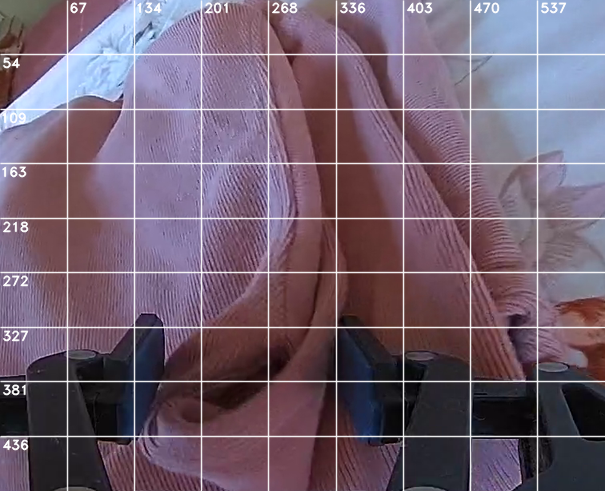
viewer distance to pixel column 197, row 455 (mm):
120
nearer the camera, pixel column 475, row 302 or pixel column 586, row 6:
pixel column 475, row 302
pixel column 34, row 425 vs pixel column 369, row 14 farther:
pixel column 369, row 14
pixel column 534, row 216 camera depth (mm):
178
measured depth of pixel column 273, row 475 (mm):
124
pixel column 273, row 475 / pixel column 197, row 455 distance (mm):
17
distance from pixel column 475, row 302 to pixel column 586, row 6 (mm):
141
